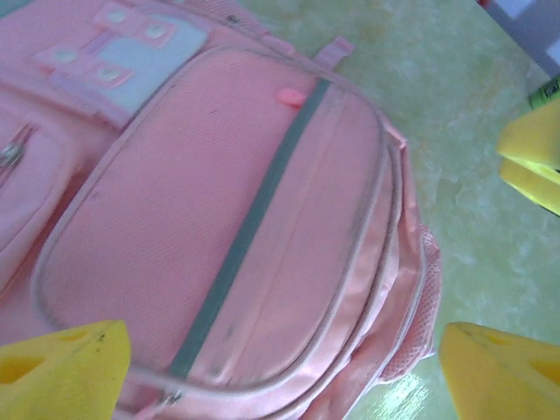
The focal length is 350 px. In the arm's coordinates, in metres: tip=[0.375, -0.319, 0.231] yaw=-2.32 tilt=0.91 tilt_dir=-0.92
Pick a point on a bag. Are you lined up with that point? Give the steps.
Bag: at (206, 192)
Going straight down, the gripper lands at: (246, 330)
Offset right in the picture ≈ -0.028 m
Offset up in the picture ≈ 0.079 m
Picture right, in the arm's axes = (cos(yaw), sin(yaw)) = (cos(-2.32), sin(-2.32)) = (-0.681, -0.732)
Picture up, in the arm's axes = (-sin(yaw), cos(yaw)) = (0.732, -0.681)
Move = offset right * picture right + offset up * picture up = -0.028 * (-0.681, -0.732) + 0.079 * (0.732, -0.681) = (0.077, -0.033) m
Target = tip + move = (0.375, -0.319) + (0.077, -0.033) = (0.452, -0.352) m
Length of the move = sqrt(0.077^2 + (-0.033)^2) = 0.084 m
Lined up (within 0.02 m)? 0.084 >= 0.02, so no
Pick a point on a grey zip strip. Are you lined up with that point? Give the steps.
Grey zip strip: at (181, 365)
Going straight down, the gripper lands at: (246, 330)
Offset right in the picture ≈ -0.032 m
Offset up in the picture ≈ -0.017 m
Picture right, in the arm's axes = (cos(yaw), sin(yaw)) = (cos(-2.32), sin(-2.32)) = (-0.681, -0.732)
Picture up, in the arm's axes = (-sin(yaw), cos(yaw)) = (0.732, -0.681)
Move = offset right * picture right + offset up * picture up = -0.032 * (-0.681, -0.732) + (-0.017) * (0.732, -0.681) = (0.009, 0.035) m
Target = tip + move = (0.375, -0.319) + (0.009, 0.035) = (0.384, -0.284) m
Length of the move = sqrt(0.009^2 + 0.035^2) = 0.036 m
Lined up (within 0.02 m)? 0.036 >= 0.02, so no
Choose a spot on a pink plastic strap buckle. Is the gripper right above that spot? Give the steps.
Pink plastic strap buckle: at (341, 47)
Going straight down, the gripper lands at: (246, 330)
Offset right in the picture ≈ 0.112 m
Offset up in the picture ≈ 0.338 m
Picture right, in the arm's axes = (cos(yaw), sin(yaw)) = (cos(-2.32), sin(-2.32)) = (-0.681, -0.732)
Picture up, in the arm's axes = (-sin(yaw), cos(yaw)) = (0.732, -0.681)
Move = offset right * picture right + offset up * picture up = 0.112 * (-0.681, -0.732) + 0.338 * (0.732, -0.681) = (0.171, -0.312) m
Target = tip + move = (0.375, -0.319) + (0.171, -0.312) = (0.546, -0.631) m
Length of the move = sqrt(0.171^2 + (-0.312)^2) = 0.356 m
Lined up (within 0.02 m)? 0.356 >= 0.02, so no
